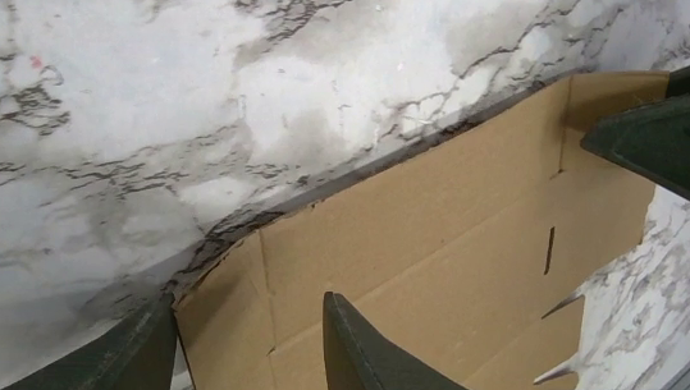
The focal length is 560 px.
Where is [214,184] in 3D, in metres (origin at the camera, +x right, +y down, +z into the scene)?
(-0.038, -0.003, 0.157)

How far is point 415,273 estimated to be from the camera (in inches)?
9.04

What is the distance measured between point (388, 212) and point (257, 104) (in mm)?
70

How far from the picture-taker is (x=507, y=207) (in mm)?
263

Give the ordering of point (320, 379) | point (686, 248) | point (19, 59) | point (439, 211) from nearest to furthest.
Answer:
point (19, 59)
point (320, 379)
point (439, 211)
point (686, 248)

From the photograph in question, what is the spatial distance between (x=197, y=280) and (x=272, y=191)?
0.118 feet

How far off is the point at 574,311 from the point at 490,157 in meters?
0.158

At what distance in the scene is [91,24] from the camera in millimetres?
124

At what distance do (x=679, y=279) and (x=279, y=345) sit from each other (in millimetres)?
422

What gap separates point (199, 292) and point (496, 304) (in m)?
0.172

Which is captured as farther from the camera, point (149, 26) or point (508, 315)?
point (508, 315)

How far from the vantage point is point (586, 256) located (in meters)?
0.339

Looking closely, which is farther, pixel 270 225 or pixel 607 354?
pixel 607 354

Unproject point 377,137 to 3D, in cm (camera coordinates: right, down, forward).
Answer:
(1.0, -2.0, 19.8)

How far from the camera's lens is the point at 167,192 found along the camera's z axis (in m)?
0.147

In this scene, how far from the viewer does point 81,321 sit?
0.139 m

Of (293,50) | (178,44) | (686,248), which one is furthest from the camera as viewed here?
(686,248)

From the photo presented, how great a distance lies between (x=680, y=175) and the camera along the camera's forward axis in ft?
0.807

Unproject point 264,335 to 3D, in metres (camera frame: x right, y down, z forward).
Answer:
(-0.027, 0.047, 0.180)

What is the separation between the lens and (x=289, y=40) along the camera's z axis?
16.3cm

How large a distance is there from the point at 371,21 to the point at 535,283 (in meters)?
0.183

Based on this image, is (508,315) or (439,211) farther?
(508,315)

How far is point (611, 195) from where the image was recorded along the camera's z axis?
1.102 ft
